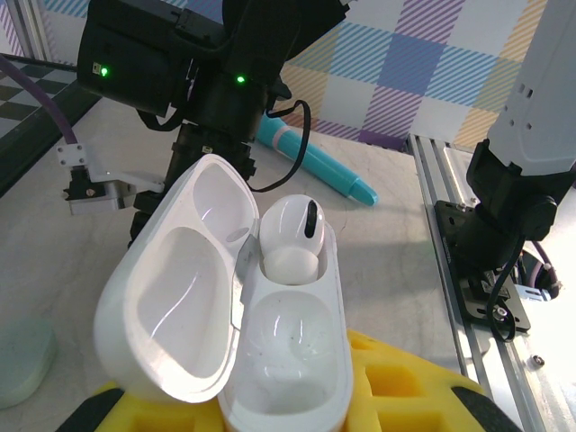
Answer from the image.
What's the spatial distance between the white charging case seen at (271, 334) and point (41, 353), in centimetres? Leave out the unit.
25.9

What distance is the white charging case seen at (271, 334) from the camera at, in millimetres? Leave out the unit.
64

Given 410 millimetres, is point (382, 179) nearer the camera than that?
no

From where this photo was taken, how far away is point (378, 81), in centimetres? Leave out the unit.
62.7

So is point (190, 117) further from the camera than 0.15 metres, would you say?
yes

